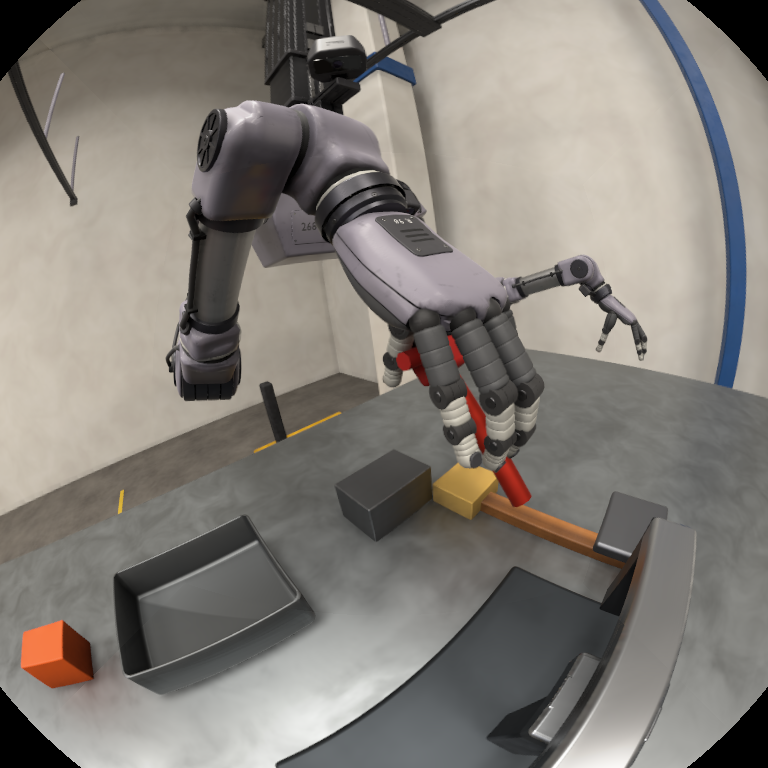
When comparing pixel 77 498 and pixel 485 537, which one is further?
pixel 77 498

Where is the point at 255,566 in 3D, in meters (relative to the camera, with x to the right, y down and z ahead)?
(-0.133, 0.189, 0.245)

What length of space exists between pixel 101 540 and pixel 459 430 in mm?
509

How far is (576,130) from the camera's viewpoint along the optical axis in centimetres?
97.9

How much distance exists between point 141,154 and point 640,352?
3.852 meters

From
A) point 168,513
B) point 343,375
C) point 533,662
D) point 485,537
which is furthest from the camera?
point 343,375

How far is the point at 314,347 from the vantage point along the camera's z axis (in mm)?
3445

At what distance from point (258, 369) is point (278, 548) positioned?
3.038 m

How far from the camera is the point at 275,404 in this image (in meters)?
1.234

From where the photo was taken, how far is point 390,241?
14.5cm

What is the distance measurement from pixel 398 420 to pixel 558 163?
1.806 meters

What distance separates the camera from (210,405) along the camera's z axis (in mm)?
2709

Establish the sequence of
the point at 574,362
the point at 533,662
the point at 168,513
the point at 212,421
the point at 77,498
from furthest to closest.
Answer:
the point at 212,421, the point at 77,498, the point at 574,362, the point at 168,513, the point at 533,662

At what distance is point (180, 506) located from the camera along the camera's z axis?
336 millimetres

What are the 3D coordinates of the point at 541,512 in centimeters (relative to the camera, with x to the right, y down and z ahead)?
(16.3, 13.3, 25.5)

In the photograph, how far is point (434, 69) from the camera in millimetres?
1323

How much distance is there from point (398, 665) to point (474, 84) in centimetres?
261.4

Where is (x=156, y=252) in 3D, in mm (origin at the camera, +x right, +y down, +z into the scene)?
(-2159, -1248, 2014)

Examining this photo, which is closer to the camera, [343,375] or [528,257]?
[528,257]

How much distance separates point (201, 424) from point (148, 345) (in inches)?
39.06

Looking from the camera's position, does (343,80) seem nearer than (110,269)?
Yes

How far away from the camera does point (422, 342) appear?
135 millimetres

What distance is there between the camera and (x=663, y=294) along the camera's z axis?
1023 mm
